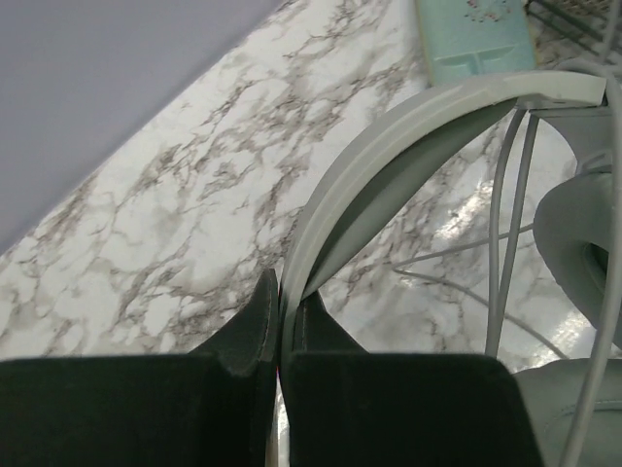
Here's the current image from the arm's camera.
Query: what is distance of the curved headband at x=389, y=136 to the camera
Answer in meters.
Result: 0.106 meters
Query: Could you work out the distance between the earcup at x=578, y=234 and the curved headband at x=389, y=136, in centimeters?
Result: 10.6 centimeters
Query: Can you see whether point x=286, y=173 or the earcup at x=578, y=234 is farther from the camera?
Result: Point x=286, y=173
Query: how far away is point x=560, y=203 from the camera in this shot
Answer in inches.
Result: 6.4 inches
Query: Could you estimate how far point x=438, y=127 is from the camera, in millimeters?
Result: 108 millimeters
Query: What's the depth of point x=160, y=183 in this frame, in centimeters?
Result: 54.6 centimeters
